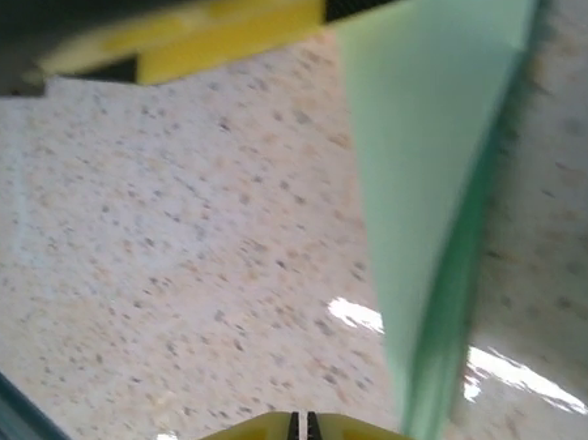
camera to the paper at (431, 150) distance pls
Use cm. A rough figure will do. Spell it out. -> Eleven centimetres
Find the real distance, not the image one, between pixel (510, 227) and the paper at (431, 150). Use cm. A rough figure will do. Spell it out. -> Two centimetres
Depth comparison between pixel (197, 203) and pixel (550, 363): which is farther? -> Pixel (197, 203)
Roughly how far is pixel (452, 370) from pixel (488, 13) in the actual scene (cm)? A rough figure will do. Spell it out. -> Eight centimetres
